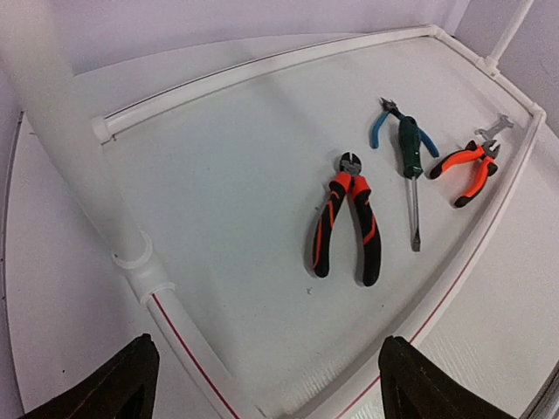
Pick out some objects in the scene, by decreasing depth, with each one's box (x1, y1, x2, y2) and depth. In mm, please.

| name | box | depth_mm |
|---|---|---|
| silver wrench | [474, 113, 514, 141] | 482 |
| blue pliers | [371, 98, 439, 158] | 417 |
| orange and black pliers | [429, 140, 500, 208] | 371 |
| green screwdriver | [398, 116, 424, 252] | 364 |
| red and black pliers | [313, 152, 381, 286] | 315 |

